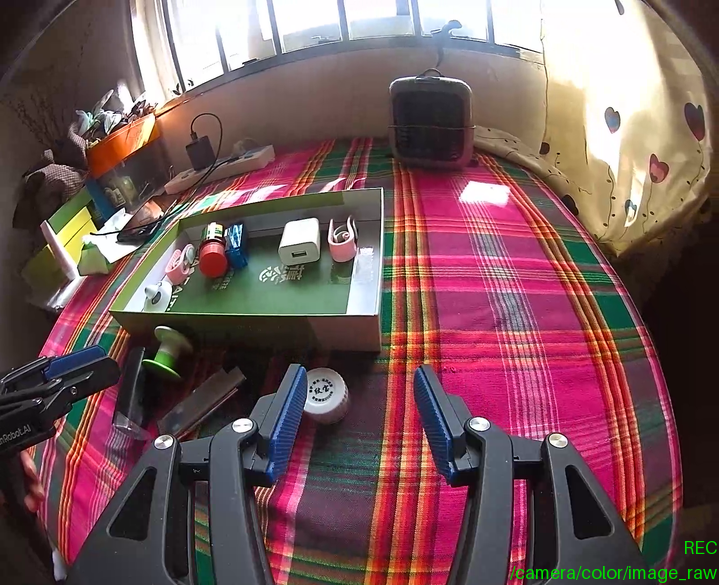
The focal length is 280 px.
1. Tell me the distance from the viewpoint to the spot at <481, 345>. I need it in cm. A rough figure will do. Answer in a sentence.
The camera's distance to the spot at <481, 345> comes out to 16 centimeters.
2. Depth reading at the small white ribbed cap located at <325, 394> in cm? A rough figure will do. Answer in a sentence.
Looking through the camera, the small white ribbed cap located at <325, 394> is about 13 centimeters away.
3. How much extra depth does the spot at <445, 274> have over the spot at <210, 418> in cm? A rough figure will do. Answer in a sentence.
The depth gap between the spot at <210, 418> and the farther spot at <445, 274> is 6 centimeters.
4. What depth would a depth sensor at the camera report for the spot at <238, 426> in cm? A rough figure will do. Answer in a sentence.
The camera is separated from the spot at <238, 426> by 7 centimeters.
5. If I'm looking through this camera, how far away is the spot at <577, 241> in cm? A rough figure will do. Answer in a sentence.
The spot at <577, 241> appears at a camera distance of 21 centimeters.
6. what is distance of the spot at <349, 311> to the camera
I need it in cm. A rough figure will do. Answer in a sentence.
Relative to the camera, the spot at <349, 311> sits at a depth of 19 centimeters.
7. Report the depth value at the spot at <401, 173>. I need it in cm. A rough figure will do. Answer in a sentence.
The camera sees the spot at <401, 173> at a depth of 34 centimeters.
